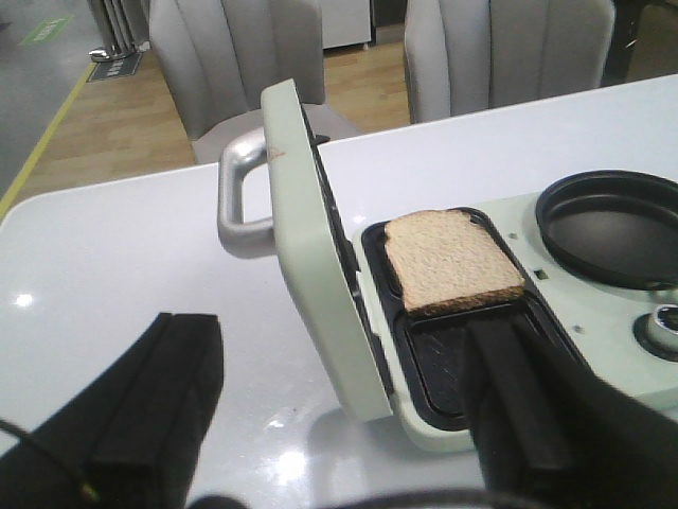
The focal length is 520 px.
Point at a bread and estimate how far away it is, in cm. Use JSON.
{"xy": [450, 267], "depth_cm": 47.6}
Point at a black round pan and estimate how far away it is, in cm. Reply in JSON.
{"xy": [608, 223], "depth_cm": 52.5}
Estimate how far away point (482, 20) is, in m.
1.238
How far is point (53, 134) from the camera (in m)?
2.795
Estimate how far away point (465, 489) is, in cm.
38.6
